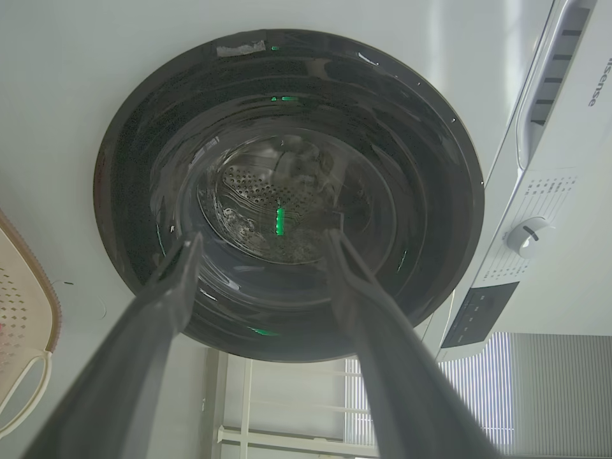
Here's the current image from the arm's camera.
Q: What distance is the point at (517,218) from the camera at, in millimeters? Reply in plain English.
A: Measured from the camera, the point at (517,218) is 473 mm away.
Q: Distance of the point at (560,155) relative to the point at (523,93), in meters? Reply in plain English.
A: In the real scene, the point at (523,93) and the point at (560,155) are separated by 0.103 m, point to point.
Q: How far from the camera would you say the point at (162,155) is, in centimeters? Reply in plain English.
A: The distance between the lens and the point at (162,155) is 36.1 cm.
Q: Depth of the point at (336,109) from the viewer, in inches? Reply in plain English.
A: The camera sees the point at (336,109) at a depth of 13.1 in.
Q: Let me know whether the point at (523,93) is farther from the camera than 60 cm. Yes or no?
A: No
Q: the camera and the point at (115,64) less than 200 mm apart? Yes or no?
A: No
